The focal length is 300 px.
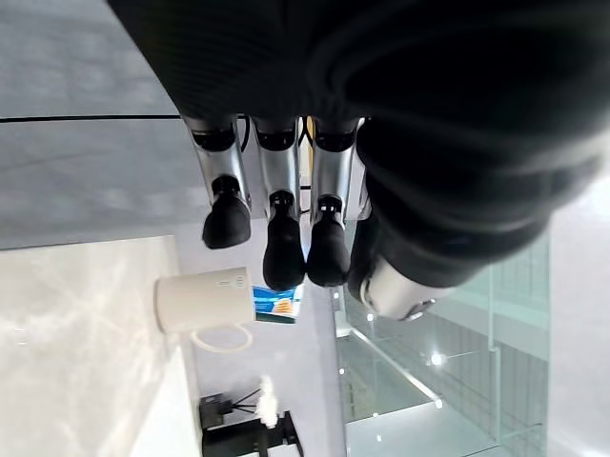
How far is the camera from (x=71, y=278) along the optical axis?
20.2 cm

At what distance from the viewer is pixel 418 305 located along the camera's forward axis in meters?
0.100

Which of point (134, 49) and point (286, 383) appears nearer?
point (134, 49)

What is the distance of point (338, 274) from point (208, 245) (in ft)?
0.190

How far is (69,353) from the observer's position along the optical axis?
0.616ft

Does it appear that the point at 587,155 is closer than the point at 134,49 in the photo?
Yes

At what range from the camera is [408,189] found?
0.065 m

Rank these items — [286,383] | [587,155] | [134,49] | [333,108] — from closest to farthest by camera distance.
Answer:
1. [587,155]
2. [333,108]
3. [134,49]
4. [286,383]

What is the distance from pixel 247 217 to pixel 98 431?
20.0 cm

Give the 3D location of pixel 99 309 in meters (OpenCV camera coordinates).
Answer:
(-0.169, 0.049, 0.236)

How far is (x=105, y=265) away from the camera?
260 millimetres

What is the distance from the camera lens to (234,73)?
0.067m

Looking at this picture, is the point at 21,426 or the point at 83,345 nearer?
the point at 21,426

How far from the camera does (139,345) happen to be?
321 mm

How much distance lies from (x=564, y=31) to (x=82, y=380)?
273 millimetres

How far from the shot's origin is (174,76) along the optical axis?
0.074 meters

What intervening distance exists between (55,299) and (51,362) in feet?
0.120

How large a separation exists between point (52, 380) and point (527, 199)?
235mm

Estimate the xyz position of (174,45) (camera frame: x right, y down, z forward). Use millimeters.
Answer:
(-29, -43, 62)

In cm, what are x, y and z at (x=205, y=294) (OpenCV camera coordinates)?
(-14.5, 6.4, 40.1)

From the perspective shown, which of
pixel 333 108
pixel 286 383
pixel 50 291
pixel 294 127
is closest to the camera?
pixel 333 108

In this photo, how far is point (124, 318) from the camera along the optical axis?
0.287 metres

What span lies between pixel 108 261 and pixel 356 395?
0.661m
